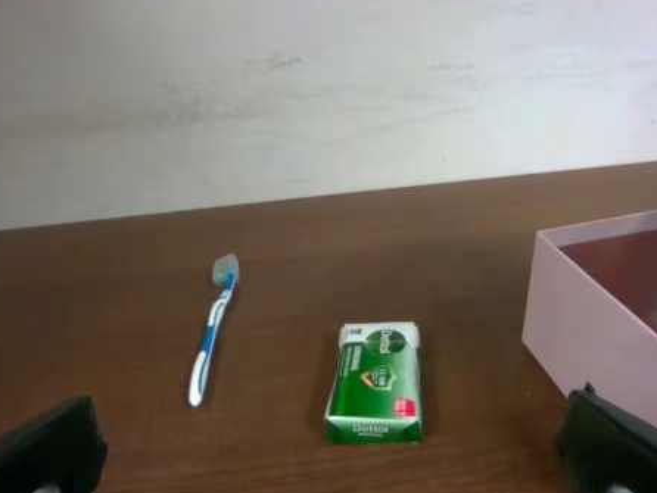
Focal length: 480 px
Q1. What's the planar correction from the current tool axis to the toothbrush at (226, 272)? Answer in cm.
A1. Left 10.5cm, down 15.0cm

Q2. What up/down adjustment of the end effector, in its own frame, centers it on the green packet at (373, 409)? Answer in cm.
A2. Down 13.3cm

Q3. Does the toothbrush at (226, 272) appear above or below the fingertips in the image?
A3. Above

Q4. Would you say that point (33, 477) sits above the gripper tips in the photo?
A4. No

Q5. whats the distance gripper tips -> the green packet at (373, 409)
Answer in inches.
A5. 7.6in

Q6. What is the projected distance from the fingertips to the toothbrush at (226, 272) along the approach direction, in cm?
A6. 33.5cm

